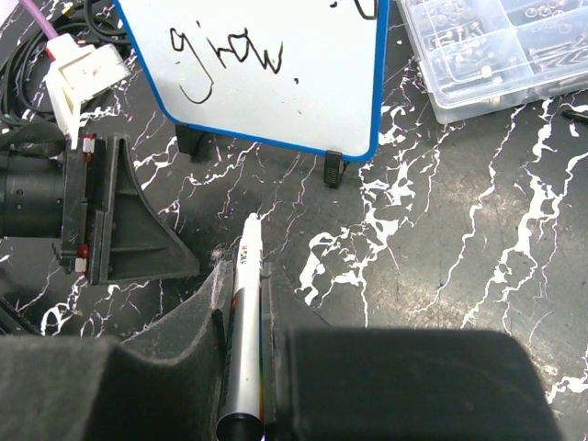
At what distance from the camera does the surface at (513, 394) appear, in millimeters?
32

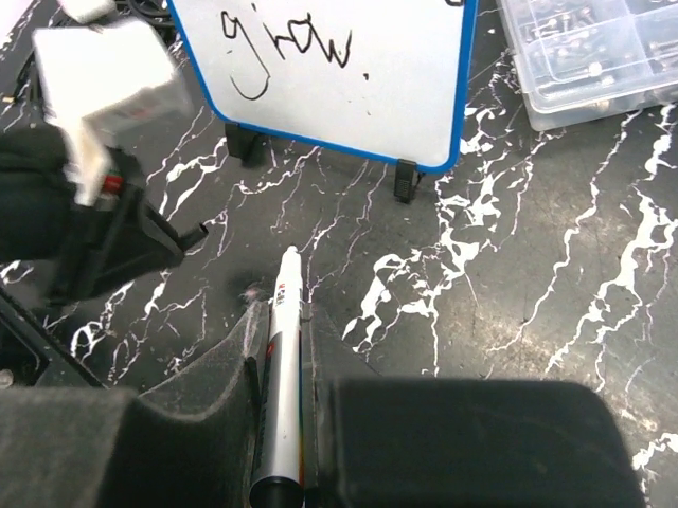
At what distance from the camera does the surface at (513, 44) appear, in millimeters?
328

